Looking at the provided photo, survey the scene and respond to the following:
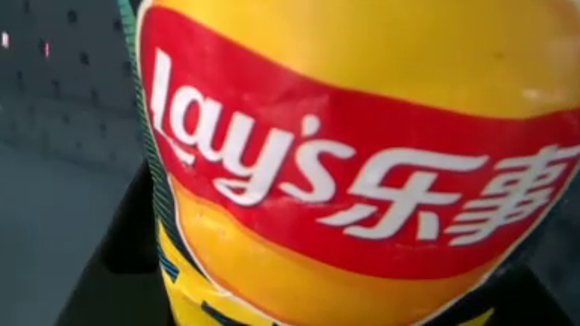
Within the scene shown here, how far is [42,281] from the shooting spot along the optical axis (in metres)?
0.29

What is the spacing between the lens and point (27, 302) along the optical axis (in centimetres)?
28.3

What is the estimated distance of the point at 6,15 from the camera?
0.23m

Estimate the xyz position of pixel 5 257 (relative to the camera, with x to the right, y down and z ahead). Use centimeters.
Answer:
(-18.1, 6.0, 30.2)

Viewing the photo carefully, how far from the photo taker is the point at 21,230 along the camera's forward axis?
31.5 cm

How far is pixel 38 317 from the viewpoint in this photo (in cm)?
27.7

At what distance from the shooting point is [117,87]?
0.26m

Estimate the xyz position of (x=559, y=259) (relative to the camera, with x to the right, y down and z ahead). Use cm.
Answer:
(12.5, 4.5, 24.1)

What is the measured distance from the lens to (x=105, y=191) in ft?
1.09

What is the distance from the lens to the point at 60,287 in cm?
28.9

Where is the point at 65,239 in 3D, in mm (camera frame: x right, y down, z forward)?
(-146, 50, 311)

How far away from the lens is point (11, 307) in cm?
28.1
